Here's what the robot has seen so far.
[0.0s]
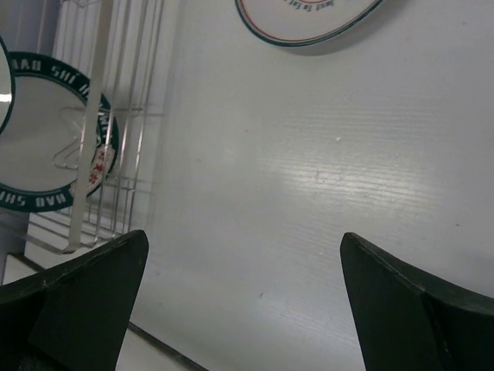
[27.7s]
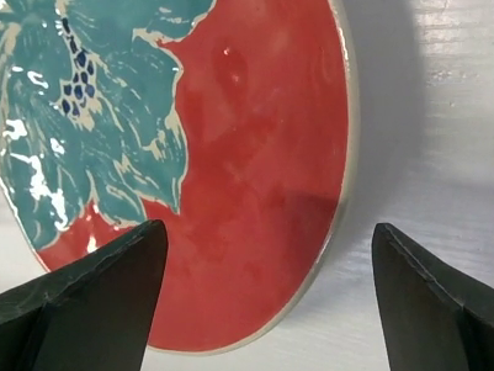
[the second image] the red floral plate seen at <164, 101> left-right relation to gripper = Left.
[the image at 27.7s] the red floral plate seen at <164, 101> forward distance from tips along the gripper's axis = 76 mm.
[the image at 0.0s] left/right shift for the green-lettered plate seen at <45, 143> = Left by 255 mm.
